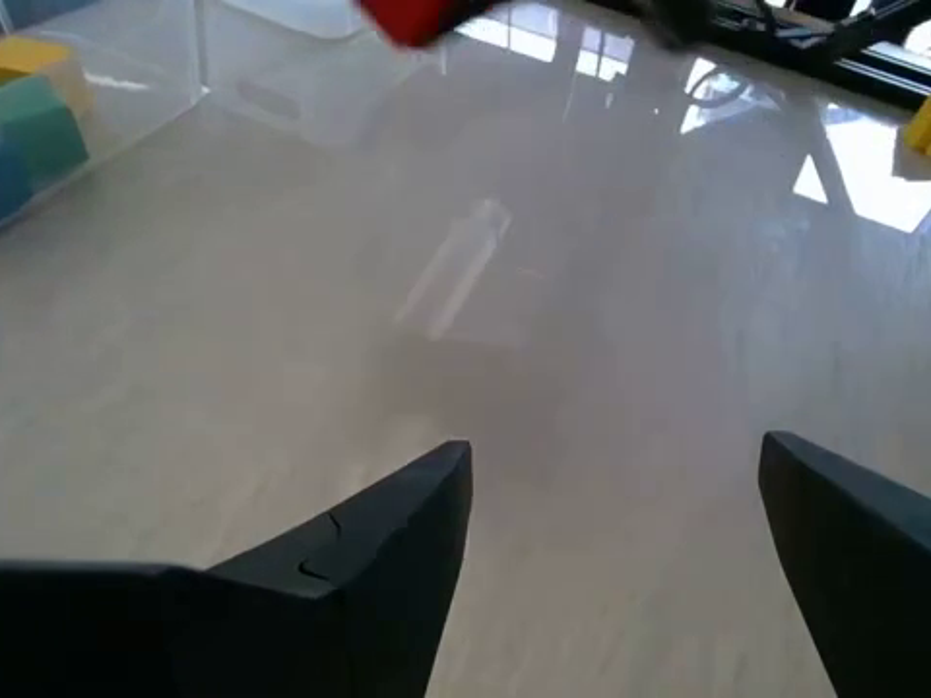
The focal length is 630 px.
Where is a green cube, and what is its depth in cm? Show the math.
Position in the image: (20, 109)
Endpoints: (10, 144), (63, 103)
Span in the image = √((63 - 10)² + (144 - 103)²) = 67 px
True span ≈ 3.0 cm
Distance from the camera = focal length × true span / span in the image = 630 × 3.0 / 67 = 28.2 cm
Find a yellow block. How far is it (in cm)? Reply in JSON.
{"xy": [24, 57], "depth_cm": 29.9}
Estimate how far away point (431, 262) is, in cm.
31.5
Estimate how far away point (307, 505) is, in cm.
22.3
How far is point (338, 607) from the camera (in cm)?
5.7
